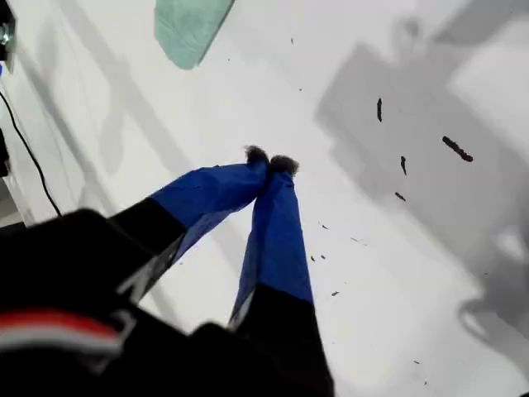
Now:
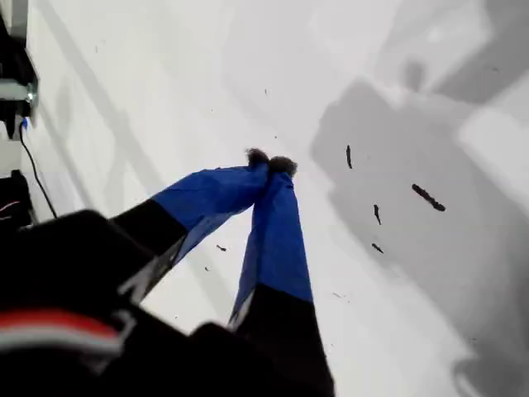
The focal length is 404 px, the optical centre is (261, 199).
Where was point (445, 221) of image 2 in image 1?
[471, 171]
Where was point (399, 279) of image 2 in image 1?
[420, 225]
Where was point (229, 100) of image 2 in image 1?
[251, 49]
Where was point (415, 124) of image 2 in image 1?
[449, 79]
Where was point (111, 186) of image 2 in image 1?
[106, 136]
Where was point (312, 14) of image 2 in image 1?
out of view
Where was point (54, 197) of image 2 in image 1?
[36, 145]
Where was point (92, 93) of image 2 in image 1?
[85, 36]
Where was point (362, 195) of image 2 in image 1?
[389, 147]
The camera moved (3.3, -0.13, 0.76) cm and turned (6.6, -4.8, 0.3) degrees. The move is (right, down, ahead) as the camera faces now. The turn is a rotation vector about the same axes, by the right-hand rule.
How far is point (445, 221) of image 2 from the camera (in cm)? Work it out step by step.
Same point in image 1: (471, 171)
Lens distortion: small
With the camera's turn undone = (471, 171) rotated by (-6.6, 4.8, -0.3) degrees = (516, 216)
Disparity in x = 516 - 445 = 71 px
Pixels from centre = 516 - 261 = 255 px
Depth = (focal length * move right - pixels from centre * move ahead) / disparity = (404 * 3.3 - 255 * 0.76) / 71 = (1333.2 - 193.8) / 71 = 1139.4 / 71 = 16.0 cm
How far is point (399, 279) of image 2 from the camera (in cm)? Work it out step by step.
Same point in image 1: (420, 225)
Lens distortion: small
With the camera's turn undone = (420, 225) rotated by (-6.6, 4.8, -0.3) degrees = (463, 273)
Disparity in x = 463 - 399 = 64 px
Pixels from centre = 463 - 261 = 202 px
Depth = (focal length * move right - pixels from centre * move ahead) / disparity = (404 * 3.3 - 202 * 0.76) / 64 = (1333.2 - 153.52) / 64 = 1179.68 / 64 = 18.4 cm
